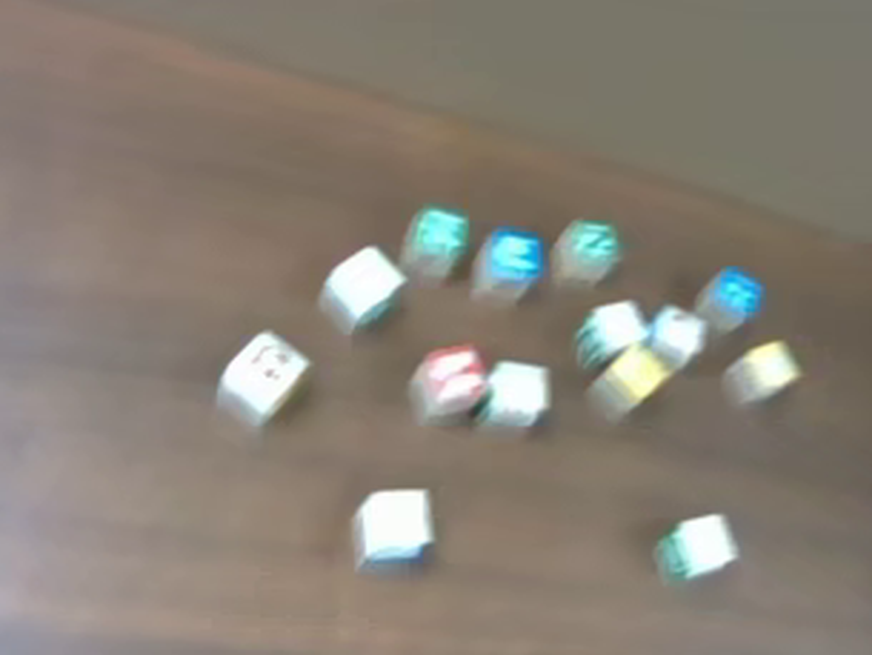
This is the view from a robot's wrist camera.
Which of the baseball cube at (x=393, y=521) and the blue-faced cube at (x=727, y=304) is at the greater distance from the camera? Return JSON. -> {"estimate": "blue-faced cube"}
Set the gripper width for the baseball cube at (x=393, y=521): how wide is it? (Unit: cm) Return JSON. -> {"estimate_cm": 4.2}
